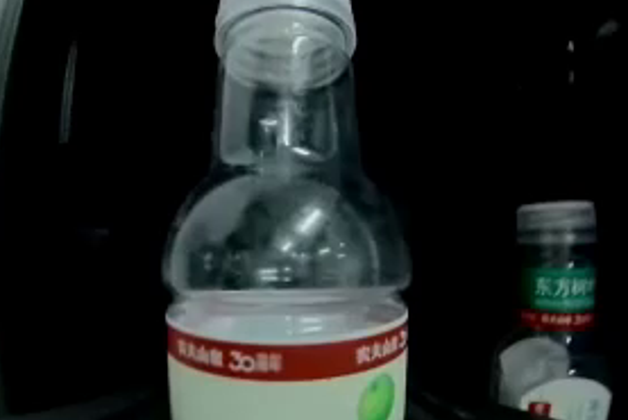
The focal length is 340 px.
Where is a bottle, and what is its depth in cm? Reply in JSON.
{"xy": [286, 266], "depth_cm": 6.1}
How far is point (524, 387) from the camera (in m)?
0.134
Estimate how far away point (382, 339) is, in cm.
6.4
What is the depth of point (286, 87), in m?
0.075
